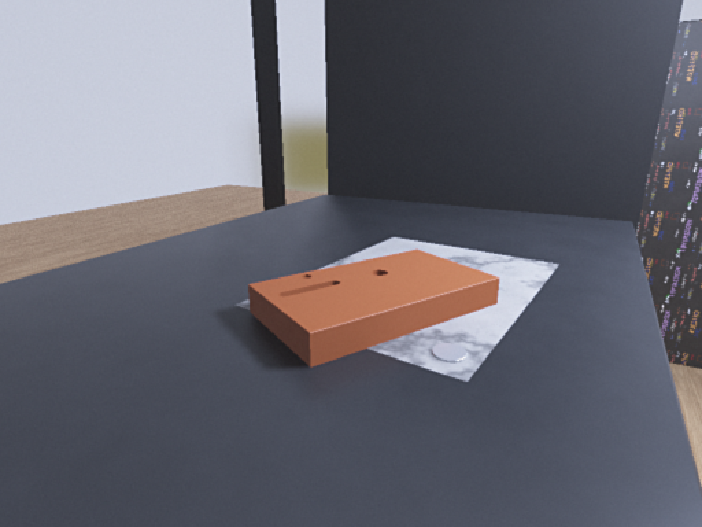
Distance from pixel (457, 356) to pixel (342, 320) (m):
0.079
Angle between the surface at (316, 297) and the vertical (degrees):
86
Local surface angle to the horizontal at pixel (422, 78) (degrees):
90
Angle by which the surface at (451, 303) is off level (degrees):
90
